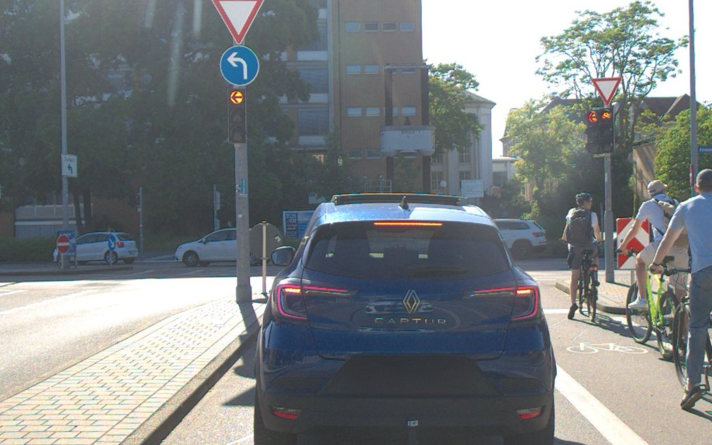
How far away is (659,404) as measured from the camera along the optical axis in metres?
7.05

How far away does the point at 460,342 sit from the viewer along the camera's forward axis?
15.8ft

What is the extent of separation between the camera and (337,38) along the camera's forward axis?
7941 cm

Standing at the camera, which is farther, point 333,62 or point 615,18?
point 333,62

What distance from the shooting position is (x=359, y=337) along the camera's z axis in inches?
193

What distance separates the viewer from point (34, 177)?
53.9 meters

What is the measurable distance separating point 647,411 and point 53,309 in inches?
445

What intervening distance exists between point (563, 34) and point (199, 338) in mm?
60824

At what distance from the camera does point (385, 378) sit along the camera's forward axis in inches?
192

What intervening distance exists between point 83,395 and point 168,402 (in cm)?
73

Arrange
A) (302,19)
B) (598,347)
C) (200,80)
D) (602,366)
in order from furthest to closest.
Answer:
(302,19)
(200,80)
(598,347)
(602,366)

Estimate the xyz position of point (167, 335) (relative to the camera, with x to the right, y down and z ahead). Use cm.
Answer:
(-212, 122, 1016)

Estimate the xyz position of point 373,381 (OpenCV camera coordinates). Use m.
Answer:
(0.10, 0.82, 4.85)

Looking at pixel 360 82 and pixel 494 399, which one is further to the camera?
pixel 360 82

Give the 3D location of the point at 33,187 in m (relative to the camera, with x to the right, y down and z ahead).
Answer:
(-19.18, -2.01, 54.04)

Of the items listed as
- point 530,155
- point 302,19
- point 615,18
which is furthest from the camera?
point 530,155

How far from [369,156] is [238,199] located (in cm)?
2786

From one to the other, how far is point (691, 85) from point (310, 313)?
23.0 metres

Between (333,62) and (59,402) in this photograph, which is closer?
(59,402)

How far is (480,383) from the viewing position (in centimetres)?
485

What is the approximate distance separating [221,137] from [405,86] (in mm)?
29188

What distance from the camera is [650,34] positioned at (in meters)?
67.1

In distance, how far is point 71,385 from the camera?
7.30m
